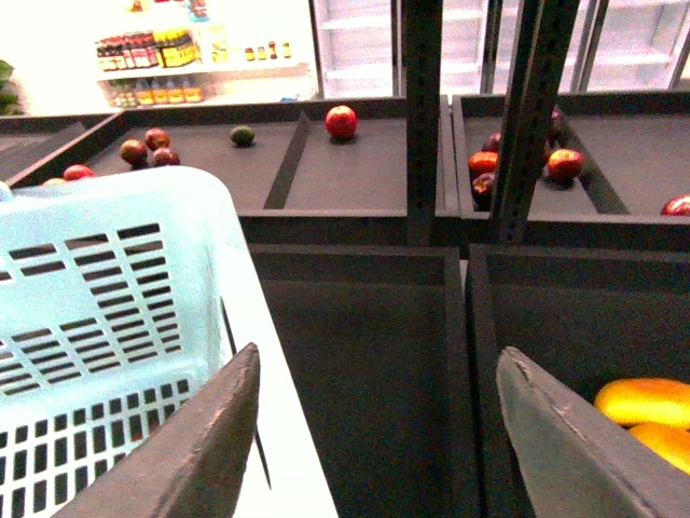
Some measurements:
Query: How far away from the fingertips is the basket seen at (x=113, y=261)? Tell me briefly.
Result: Something like 0.249 m.
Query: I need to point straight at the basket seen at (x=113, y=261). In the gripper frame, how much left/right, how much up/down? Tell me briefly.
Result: It's 0.164 m left and 0.072 m down.
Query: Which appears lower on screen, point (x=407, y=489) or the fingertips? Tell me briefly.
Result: Point (x=407, y=489) is lower in the picture.
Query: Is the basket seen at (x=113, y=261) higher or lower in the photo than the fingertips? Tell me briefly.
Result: The basket seen at (x=113, y=261) is higher in the photo.
